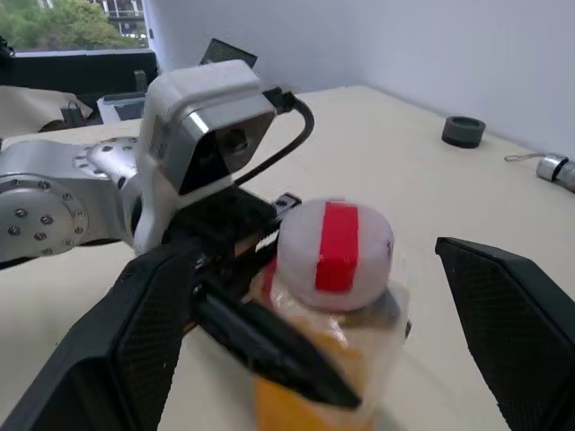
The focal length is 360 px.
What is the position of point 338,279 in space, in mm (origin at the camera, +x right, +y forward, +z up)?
(18, 118, -21)

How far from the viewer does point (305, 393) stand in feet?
0.378

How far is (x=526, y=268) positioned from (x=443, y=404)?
0.212 metres

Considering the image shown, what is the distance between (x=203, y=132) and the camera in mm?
126

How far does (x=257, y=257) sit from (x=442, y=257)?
0.324ft

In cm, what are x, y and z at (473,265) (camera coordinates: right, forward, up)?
(4.6, 8.5, -1.2)

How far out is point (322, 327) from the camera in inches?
4.89

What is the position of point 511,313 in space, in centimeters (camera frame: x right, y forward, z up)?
(4.6, 7.0, -2.0)

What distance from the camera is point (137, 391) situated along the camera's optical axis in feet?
0.205

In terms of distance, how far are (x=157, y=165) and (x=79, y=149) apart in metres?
0.103

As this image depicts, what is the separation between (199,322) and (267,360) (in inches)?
1.41

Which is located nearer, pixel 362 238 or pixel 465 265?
pixel 465 265

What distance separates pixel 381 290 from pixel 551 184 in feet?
1.730

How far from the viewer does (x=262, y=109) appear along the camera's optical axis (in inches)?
5.67

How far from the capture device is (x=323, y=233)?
12.7 centimetres

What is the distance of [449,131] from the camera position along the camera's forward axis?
61.2 centimetres

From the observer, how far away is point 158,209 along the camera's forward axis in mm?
164

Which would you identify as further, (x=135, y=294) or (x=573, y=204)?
(x=573, y=204)

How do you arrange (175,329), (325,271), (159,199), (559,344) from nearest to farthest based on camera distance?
(559,344), (175,329), (325,271), (159,199)

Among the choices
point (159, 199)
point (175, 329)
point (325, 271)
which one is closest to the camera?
point (175, 329)

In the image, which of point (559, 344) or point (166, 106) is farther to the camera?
point (166, 106)

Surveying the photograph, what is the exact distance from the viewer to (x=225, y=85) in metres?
0.136

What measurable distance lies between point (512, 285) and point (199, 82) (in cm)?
11.9
